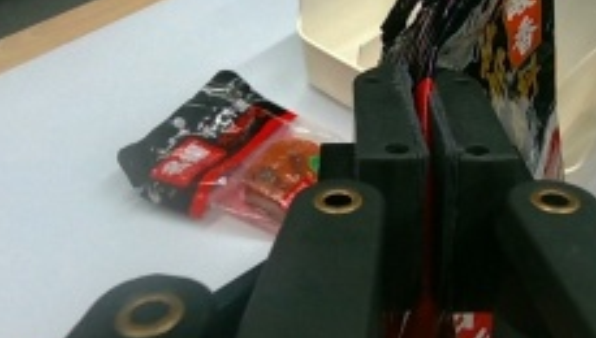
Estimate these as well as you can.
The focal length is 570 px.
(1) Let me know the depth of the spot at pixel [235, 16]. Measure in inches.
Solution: 20.2 in
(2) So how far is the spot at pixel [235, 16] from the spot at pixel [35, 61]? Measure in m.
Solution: 0.164 m
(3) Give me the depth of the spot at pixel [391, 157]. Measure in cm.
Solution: 8.1 cm
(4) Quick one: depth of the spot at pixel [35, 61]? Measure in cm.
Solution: 47.2 cm
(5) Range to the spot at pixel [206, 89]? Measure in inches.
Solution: 16.2 in
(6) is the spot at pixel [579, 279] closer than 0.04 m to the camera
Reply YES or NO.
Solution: NO
